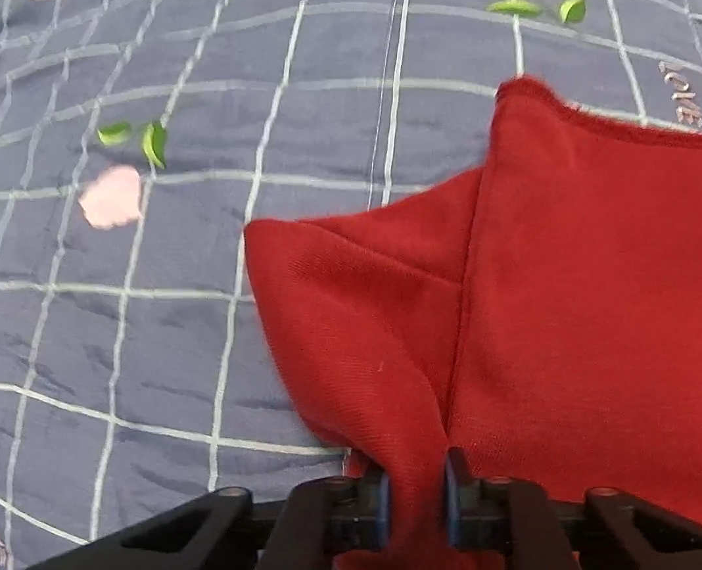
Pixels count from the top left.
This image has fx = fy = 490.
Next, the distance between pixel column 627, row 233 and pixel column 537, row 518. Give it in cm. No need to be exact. Approximately 15 cm.
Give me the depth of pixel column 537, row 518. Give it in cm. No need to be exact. 8 cm or so.
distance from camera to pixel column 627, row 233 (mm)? That's 188 mm.
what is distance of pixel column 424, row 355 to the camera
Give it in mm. Estimated at 178 mm.
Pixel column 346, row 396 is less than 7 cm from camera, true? No.
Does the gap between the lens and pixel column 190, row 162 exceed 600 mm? No.
